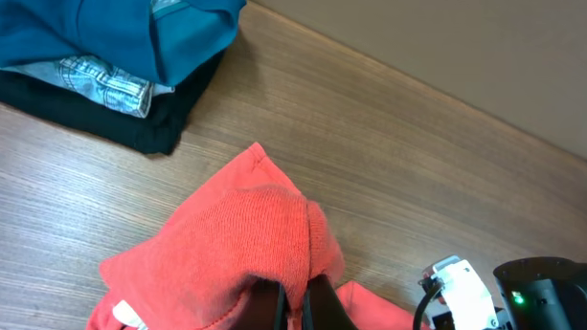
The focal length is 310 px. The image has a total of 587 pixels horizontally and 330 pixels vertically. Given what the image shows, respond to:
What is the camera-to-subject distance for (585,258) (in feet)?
1.777

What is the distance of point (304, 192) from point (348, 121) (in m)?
0.137

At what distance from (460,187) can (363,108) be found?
207 millimetres

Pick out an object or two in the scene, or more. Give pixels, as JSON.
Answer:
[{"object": "pinched red fabric", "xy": [259, 240]}]

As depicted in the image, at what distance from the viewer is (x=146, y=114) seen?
35.2 cm

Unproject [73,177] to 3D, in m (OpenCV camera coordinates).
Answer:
(-0.246, 0.014, 0.348)

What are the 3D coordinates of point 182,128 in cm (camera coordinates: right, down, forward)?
(-14.3, -4.7, 40.2)

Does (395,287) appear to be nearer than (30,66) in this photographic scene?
No

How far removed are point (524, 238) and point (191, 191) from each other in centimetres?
53.8

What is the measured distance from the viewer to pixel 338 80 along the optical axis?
1.639 feet

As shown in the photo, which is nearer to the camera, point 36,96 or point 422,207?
point 36,96

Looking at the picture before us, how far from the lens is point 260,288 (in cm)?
7.3

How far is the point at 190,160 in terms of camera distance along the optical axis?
392 millimetres

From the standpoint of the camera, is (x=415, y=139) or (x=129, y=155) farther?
(x=415, y=139)

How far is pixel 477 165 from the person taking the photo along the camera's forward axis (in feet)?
1.745

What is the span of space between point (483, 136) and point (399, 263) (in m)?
0.301

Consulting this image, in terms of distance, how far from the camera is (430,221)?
46.9 cm

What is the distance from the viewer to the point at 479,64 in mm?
485
